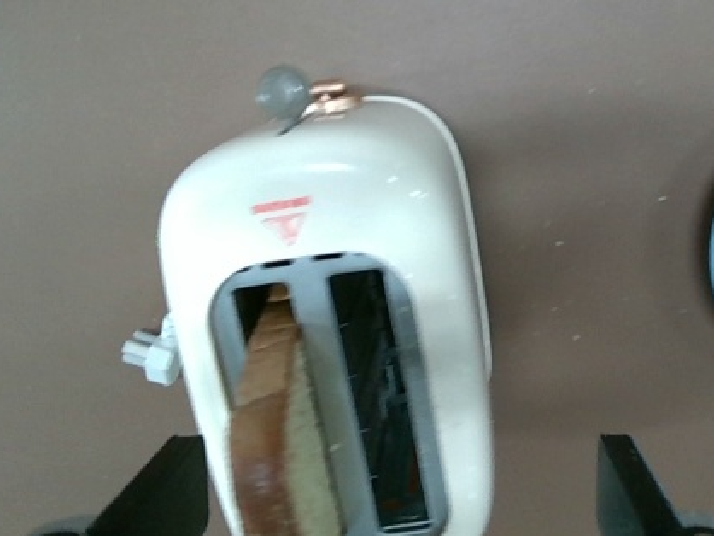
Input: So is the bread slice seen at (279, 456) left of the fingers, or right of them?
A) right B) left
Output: B
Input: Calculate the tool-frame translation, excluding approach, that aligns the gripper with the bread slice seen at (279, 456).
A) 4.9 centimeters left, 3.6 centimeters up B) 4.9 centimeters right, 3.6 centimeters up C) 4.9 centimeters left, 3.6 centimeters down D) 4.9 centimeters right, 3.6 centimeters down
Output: C
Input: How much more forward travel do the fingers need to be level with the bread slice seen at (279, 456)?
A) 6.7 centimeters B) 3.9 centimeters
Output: A
